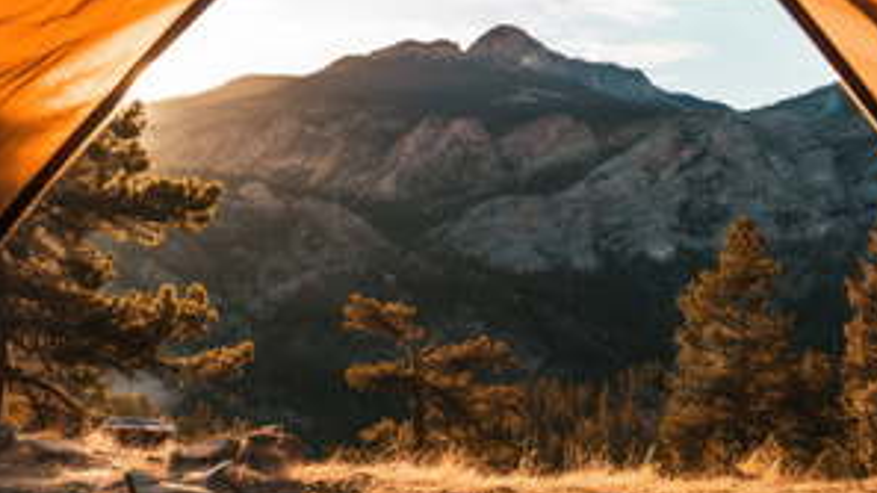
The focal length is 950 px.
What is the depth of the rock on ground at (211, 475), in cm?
624.4
